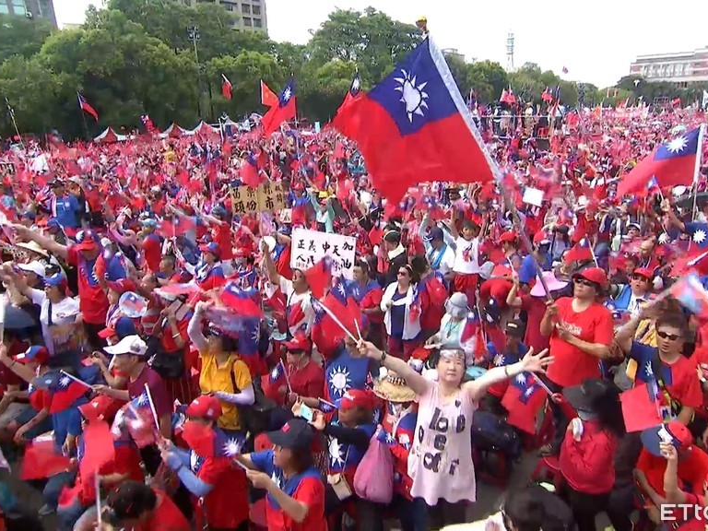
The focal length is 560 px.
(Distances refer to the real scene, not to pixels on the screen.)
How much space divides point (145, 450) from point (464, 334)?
8.17 feet

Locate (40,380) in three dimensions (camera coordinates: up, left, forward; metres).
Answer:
(-0.81, 2.20, 3.97)

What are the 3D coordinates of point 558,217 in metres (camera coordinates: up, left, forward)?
(0.76, -3.21, 8.85)

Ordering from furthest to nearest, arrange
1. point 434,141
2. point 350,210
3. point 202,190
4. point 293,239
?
point 202,190 > point 350,210 > point 293,239 > point 434,141

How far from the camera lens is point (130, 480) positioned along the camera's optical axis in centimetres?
282

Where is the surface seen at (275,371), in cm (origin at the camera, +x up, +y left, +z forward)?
(-79, 59, 420)

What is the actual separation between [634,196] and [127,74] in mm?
31042

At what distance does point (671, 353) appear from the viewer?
11.2 ft

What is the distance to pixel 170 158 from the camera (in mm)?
17622

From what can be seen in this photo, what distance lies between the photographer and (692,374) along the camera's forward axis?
11.0 feet

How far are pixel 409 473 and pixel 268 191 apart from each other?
14.1 ft

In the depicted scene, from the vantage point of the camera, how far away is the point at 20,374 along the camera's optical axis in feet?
13.3

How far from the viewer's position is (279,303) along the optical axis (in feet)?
18.3

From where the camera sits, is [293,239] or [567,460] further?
[293,239]

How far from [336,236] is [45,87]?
29552 millimetres

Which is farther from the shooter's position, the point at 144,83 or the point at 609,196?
the point at 144,83

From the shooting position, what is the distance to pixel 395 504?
139 inches

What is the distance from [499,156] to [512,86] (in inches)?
1988

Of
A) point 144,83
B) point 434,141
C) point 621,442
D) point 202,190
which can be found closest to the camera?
point 621,442

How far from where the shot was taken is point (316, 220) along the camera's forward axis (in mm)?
9433

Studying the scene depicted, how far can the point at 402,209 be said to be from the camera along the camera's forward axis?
33.3 feet

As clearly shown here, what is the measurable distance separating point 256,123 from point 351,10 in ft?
122

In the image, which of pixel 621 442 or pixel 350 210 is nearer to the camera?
pixel 621 442
